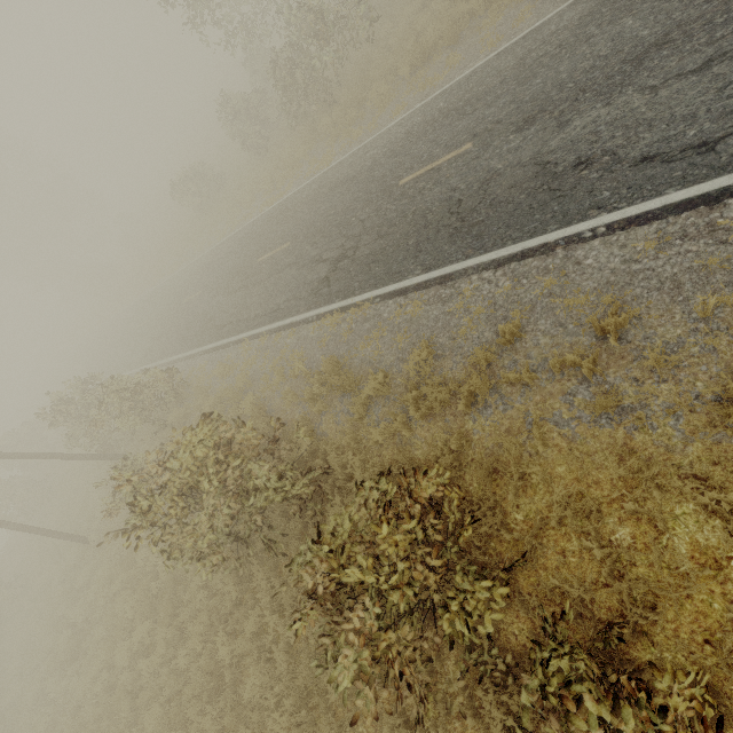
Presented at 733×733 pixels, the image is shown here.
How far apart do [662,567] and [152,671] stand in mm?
11571

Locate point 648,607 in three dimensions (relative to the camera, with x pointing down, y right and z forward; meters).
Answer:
(2.82, 3.30, 4.28)

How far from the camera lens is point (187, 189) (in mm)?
23672

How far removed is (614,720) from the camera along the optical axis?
2.75 meters

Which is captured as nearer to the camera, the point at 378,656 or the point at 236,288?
the point at 378,656

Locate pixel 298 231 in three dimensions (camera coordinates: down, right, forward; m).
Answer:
(-5.11, -2.59, 13.91)

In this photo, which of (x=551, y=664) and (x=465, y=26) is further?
(x=465, y=26)

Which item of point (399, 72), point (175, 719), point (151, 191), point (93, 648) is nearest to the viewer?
point (175, 719)

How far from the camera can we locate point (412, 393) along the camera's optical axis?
7.05 metres

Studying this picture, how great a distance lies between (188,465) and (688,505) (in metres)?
7.57

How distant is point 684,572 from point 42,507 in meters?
29.8

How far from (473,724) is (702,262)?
6.94m

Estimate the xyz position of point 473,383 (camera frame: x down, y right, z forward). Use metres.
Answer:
(0.28, 1.82, 6.21)

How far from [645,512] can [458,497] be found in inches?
94.8

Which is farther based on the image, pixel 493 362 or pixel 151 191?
pixel 151 191

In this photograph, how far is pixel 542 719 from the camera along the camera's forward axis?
412 cm

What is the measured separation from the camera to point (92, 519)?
16.0m

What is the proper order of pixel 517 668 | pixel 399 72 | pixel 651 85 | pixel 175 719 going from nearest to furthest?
pixel 517 668
pixel 651 85
pixel 175 719
pixel 399 72

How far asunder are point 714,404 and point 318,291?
9.31 m

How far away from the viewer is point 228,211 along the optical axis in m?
22.2

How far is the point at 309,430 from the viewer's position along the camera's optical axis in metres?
9.14

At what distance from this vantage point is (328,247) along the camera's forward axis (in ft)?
39.0

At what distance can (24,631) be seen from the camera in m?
16.3
